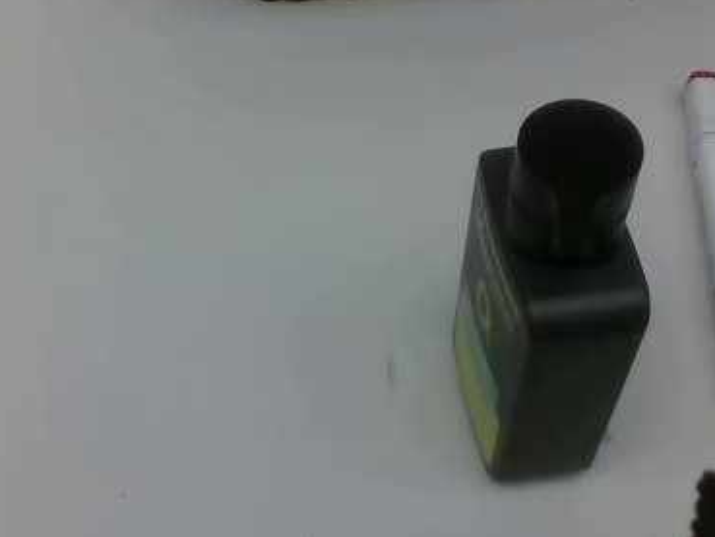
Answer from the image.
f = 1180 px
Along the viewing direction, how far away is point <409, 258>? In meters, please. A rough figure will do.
0.47
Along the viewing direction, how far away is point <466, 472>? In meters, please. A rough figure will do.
0.42
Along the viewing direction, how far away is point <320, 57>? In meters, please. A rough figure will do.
0.53
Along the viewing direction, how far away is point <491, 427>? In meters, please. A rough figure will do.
0.39
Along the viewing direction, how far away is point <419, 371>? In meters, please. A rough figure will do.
0.44
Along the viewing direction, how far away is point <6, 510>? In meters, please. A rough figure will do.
0.41
